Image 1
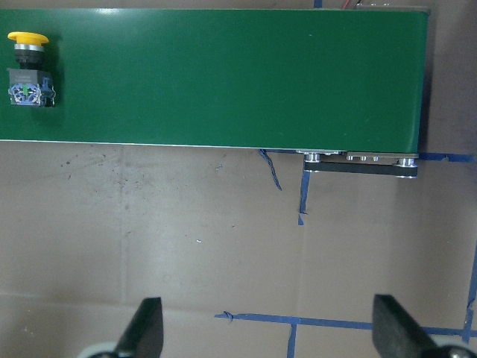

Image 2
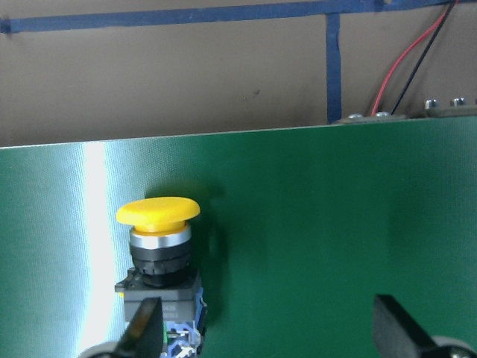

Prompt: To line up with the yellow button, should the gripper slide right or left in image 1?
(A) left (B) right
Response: (A) left

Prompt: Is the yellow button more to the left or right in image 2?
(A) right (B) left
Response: (B) left

